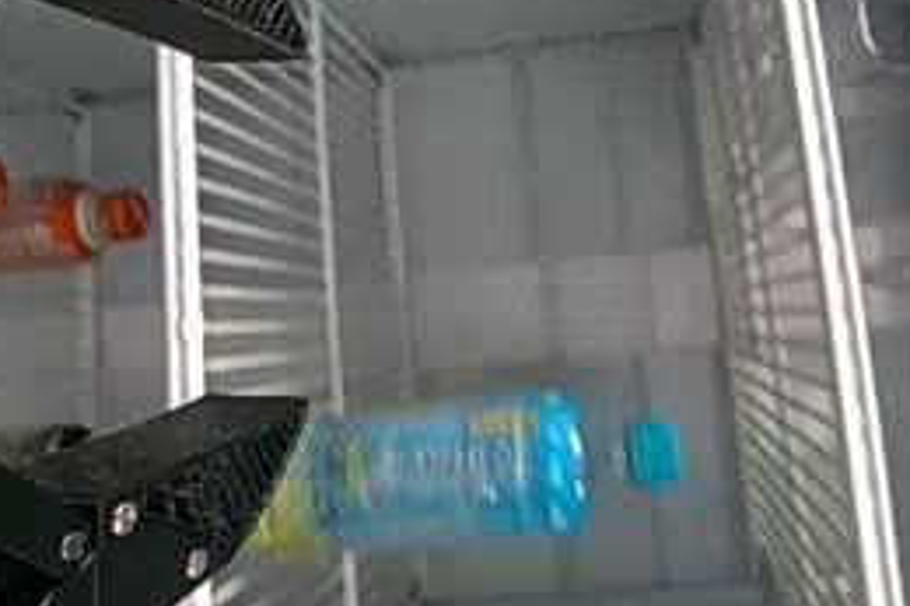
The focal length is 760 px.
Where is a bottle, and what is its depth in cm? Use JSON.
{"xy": [64, 218], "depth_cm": 51.3}
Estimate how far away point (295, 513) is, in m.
0.342
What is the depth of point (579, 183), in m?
0.675
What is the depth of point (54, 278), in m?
0.648
